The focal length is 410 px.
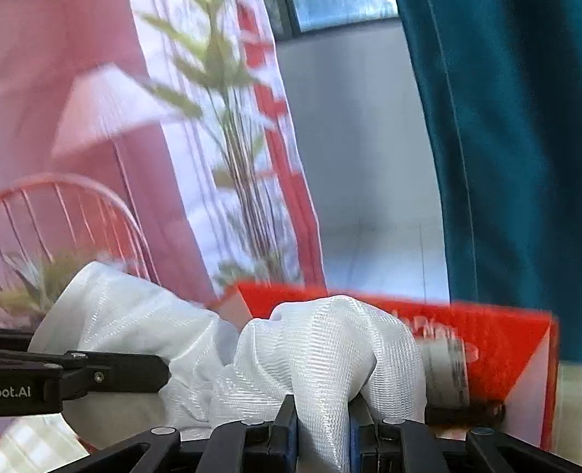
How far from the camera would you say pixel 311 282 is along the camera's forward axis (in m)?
1.116

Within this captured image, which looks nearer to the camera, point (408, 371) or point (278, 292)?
point (408, 371)

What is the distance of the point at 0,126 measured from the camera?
0.476m

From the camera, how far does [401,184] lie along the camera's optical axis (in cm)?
195.5

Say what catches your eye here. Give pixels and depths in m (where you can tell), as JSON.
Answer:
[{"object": "red wire chair", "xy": [35, 231]}, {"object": "cloth", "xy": [326, 357], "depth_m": 0.112}, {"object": "red box", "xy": [506, 357], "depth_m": 0.281}]

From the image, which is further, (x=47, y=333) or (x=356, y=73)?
(x=356, y=73)

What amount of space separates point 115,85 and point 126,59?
2.18 inches

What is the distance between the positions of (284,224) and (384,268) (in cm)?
77.7

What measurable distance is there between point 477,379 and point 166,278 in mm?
599

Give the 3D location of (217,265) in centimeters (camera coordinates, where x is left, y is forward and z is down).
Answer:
(15.5, 85.8, 5.9)

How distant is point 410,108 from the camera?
178.2 cm

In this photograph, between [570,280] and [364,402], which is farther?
[570,280]

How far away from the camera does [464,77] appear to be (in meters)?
0.325

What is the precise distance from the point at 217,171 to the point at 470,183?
581 millimetres

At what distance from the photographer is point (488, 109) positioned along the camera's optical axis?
12.83 inches

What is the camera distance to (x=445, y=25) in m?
0.311

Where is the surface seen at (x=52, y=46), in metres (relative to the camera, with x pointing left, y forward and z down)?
(0.380, 0.524, -0.321)

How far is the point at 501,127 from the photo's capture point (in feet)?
1.071
